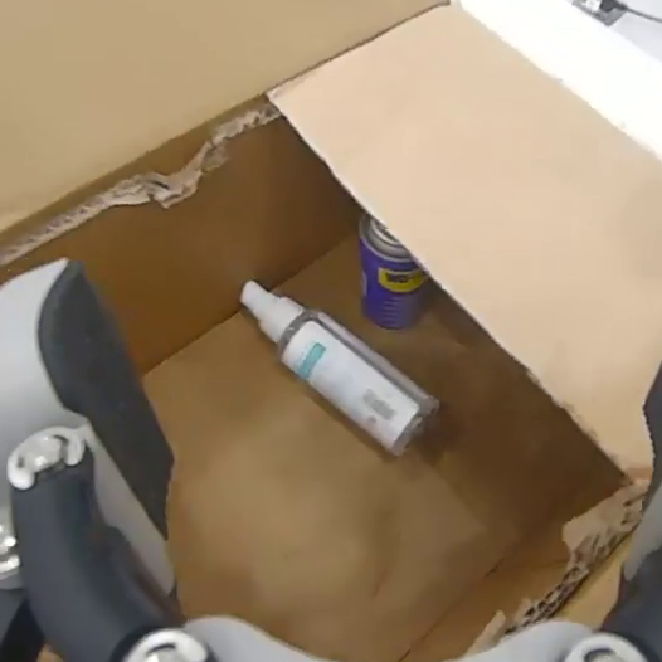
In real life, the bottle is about 137 millimetres long.
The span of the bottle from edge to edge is 40 millimetres.
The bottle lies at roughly 339 millimetres from the camera.
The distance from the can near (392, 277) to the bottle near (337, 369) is 62 millimetres.
